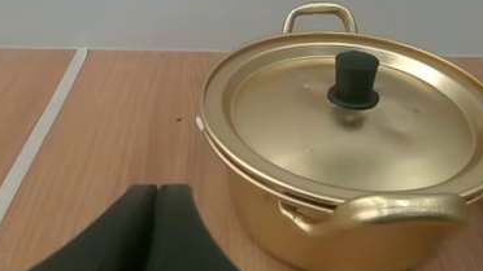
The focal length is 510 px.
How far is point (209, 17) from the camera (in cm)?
47.9
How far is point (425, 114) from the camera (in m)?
0.28
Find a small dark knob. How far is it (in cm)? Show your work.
Pixel: (357, 66)
Edges: (353, 51), (353, 109)
Size in pixels = 109 - 51 = 58 px
Physical size ≈ 3.2 cm
Depth = focal length * physical size / size in pixels = 510 * 3.2 / 58 = 28.1 cm
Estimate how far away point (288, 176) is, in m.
0.24
